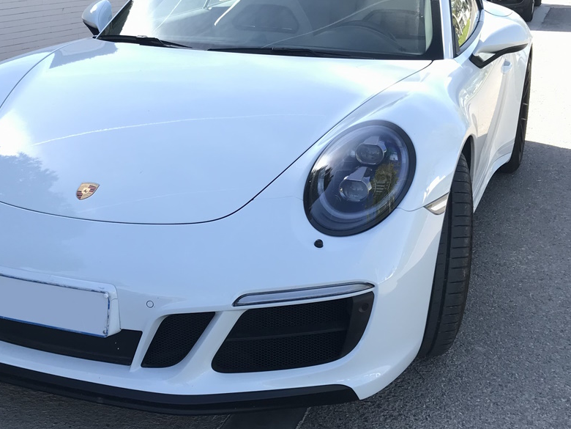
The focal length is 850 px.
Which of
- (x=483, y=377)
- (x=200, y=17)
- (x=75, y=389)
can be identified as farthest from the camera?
(x=200, y=17)

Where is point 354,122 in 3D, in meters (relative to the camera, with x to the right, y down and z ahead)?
(0.20, -0.27, 2.50)

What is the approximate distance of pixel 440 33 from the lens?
3271mm

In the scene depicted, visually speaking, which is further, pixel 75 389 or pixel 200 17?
pixel 200 17

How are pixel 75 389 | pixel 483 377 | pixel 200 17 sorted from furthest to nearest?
pixel 200 17
pixel 483 377
pixel 75 389

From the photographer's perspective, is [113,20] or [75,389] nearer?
[75,389]

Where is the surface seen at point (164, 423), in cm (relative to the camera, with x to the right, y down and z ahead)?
(-36, 61, 248)

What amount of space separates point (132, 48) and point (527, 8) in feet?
31.0

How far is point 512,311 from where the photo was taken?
3287mm

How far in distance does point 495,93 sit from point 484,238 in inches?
27.6

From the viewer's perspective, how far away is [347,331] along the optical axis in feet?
7.13

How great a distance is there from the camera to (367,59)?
308 centimetres

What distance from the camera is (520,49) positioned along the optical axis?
3.31 meters

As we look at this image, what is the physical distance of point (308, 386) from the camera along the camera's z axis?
2.18 meters

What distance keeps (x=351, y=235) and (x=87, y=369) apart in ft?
2.47

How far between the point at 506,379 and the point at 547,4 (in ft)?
42.9

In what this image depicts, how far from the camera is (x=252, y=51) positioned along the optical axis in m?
3.12

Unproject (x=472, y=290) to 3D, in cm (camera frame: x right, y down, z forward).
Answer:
(74, 30, 347)

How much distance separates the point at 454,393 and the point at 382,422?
0.30m

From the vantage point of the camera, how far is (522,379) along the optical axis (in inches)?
111

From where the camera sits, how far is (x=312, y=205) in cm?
225

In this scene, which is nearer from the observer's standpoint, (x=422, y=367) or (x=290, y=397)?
(x=290, y=397)

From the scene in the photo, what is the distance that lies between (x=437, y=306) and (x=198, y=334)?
2.55 ft
